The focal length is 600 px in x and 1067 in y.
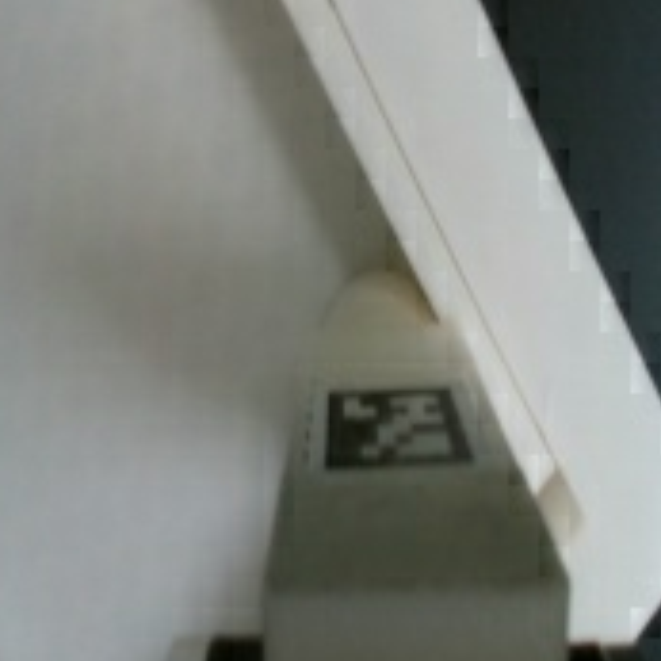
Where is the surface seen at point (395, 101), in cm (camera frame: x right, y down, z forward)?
(1.2, -2.4, 11.3)

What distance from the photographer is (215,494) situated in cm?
15.4

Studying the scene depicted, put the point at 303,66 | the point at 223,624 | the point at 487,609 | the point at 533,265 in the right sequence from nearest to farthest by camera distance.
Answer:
the point at 487,609
the point at 533,265
the point at 303,66
the point at 223,624

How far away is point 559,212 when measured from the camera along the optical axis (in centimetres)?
11.3

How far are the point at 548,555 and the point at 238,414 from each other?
9.7 cm

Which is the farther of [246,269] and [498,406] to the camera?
[246,269]

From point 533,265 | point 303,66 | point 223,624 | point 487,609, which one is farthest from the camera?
point 223,624

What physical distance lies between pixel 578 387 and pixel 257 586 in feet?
0.278

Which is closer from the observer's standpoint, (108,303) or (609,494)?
(609,494)

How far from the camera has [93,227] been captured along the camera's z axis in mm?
147

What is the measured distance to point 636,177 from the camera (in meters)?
0.139

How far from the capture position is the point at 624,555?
0.401 ft

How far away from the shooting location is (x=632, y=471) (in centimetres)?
12.0

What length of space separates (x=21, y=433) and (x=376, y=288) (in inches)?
3.60

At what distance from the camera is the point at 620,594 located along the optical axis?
0.124 meters

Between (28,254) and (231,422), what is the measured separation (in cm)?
5.3

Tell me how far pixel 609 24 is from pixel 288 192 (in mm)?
76

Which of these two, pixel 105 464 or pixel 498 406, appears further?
pixel 105 464

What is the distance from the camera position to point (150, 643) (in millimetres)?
161

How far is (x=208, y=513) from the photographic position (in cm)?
15.5

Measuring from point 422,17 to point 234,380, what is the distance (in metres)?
0.069

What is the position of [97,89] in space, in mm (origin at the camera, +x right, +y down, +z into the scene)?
(-53, -31, 143)

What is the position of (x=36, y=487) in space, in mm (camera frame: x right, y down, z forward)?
(-74, 22, 157)
